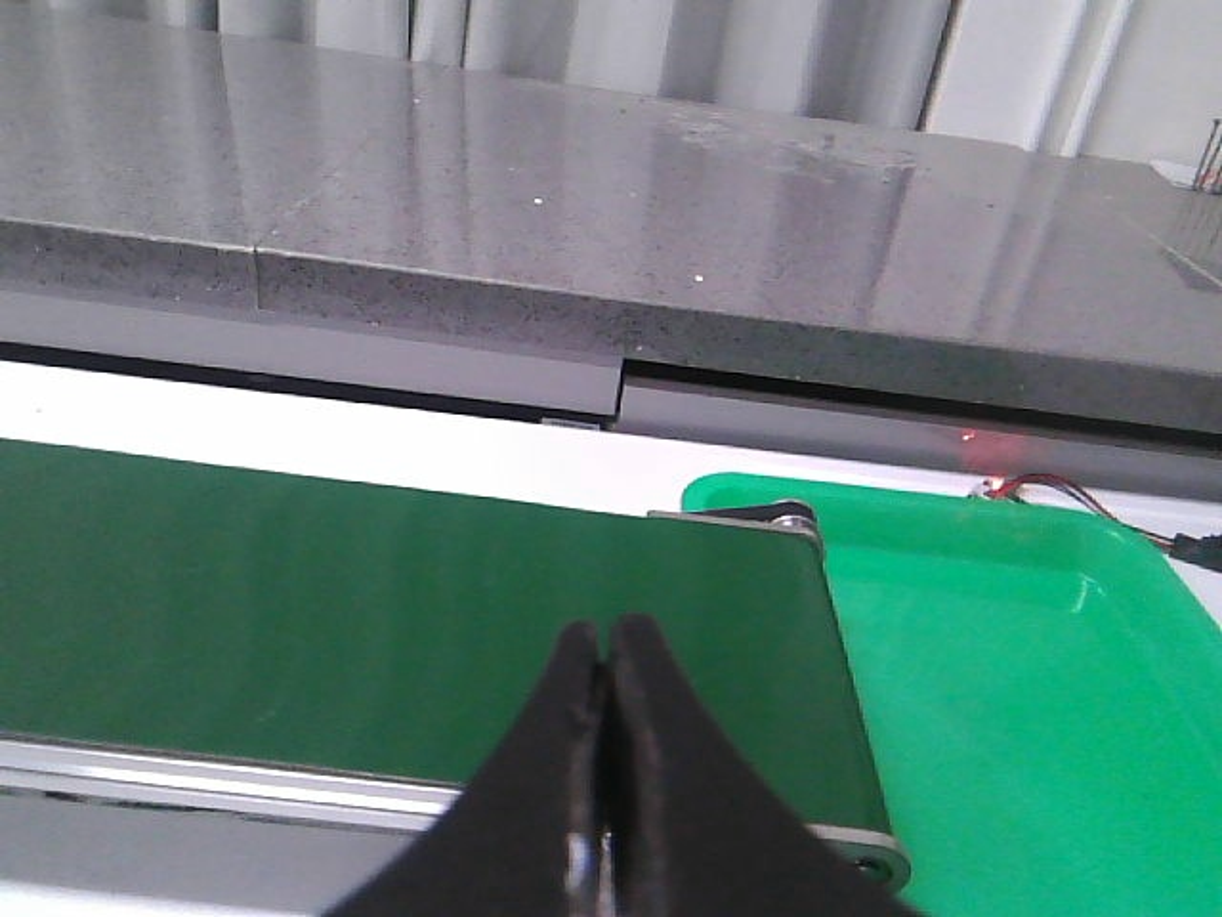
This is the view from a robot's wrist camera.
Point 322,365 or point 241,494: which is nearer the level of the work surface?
Point 322,365
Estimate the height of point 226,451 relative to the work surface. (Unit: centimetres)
0 cm
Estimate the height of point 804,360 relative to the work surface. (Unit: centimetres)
7 cm
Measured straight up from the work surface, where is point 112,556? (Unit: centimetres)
6 cm
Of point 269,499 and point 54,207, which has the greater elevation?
Point 54,207
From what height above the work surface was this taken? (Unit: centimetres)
28 cm
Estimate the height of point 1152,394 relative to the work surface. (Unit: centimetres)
8 cm
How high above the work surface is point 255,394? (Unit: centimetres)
0 cm
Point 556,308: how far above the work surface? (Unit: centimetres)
8 cm
